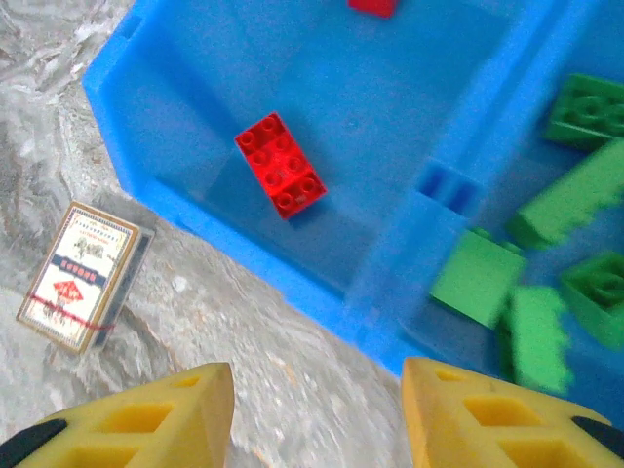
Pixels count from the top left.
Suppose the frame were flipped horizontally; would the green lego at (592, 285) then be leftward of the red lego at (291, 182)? Yes
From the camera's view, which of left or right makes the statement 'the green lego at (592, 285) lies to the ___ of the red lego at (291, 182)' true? Right
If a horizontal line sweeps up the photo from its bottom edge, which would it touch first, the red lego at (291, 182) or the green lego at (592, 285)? The green lego
